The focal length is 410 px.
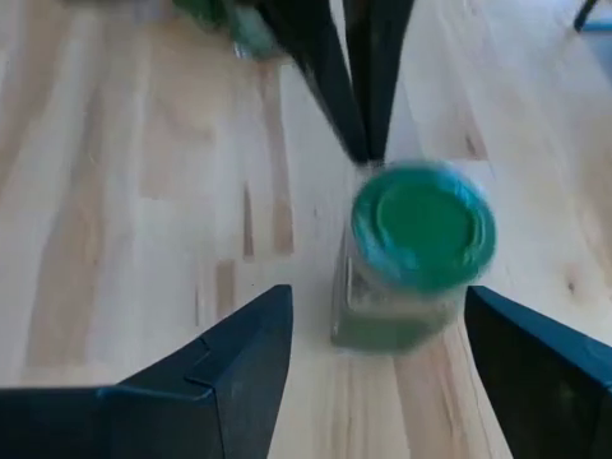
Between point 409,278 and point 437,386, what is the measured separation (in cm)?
11.3

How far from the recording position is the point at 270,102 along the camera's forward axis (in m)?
0.279

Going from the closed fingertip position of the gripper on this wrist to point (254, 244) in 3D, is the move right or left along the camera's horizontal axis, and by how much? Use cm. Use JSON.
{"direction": "left", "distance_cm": 4.8}

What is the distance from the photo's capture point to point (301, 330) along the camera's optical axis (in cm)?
21.2

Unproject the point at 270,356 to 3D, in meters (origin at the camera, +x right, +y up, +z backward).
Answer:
(-0.007, -0.026, -0.086)

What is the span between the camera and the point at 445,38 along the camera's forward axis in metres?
0.311

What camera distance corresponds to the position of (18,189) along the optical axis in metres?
0.247

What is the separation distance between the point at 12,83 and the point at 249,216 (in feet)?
0.602

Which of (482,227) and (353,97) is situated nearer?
(482,227)

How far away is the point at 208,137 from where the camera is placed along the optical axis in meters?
0.266

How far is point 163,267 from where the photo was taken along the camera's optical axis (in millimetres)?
227

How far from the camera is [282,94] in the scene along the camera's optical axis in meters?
0.282

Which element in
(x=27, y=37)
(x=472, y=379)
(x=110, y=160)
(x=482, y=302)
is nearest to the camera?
(x=482, y=302)

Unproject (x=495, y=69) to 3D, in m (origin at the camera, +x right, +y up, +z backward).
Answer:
(0.142, 0.120, -0.298)

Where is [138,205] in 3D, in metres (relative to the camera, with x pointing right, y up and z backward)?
(-0.094, 0.013, -0.243)

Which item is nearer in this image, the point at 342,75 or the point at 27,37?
the point at 342,75

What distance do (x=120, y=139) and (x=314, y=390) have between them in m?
0.188

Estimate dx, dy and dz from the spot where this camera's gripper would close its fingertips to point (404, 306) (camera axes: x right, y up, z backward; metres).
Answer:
(0.011, -0.005, -0.022)

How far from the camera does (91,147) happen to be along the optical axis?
0.261m

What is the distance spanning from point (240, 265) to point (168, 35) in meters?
0.188

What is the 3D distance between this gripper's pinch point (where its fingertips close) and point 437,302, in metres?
0.026

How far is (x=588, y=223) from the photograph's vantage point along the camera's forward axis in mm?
241

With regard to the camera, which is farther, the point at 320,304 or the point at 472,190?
the point at 320,304

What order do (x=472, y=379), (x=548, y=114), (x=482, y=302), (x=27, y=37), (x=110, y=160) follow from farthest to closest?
(x=27, y=37)
(x=548, y=114)
(x=110, y=160)
(x=472, y=379)
(x=482, y=302)

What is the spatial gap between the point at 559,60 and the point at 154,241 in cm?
31.8

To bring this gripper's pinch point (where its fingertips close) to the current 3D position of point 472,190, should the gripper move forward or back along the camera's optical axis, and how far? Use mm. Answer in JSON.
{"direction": "forward", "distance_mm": 18}

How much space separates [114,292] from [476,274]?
182 mm
